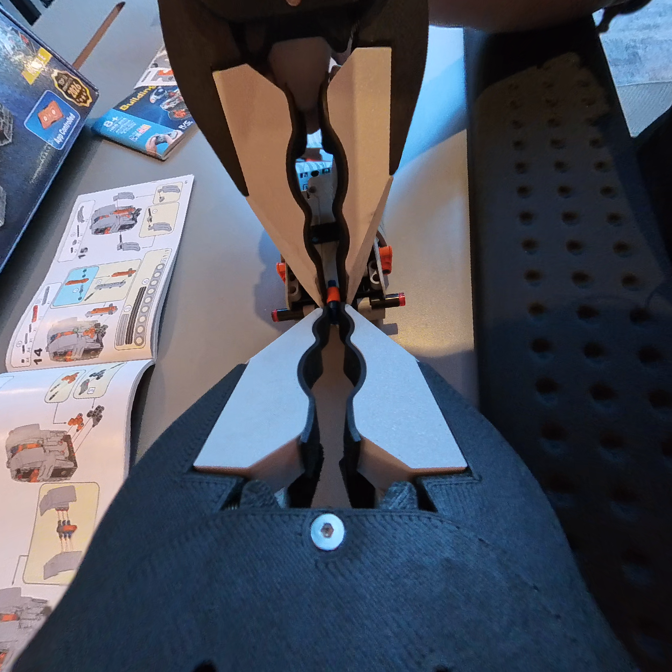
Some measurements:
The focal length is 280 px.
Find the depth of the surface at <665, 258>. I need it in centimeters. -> 15.3 centimeters
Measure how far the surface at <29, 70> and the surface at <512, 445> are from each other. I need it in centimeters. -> 48.7 centimeters
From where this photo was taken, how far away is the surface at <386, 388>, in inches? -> 3.4 inches
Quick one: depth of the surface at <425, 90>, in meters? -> 0.264 meters
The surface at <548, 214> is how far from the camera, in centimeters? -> 17.4 centimeters
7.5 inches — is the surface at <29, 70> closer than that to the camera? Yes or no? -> no
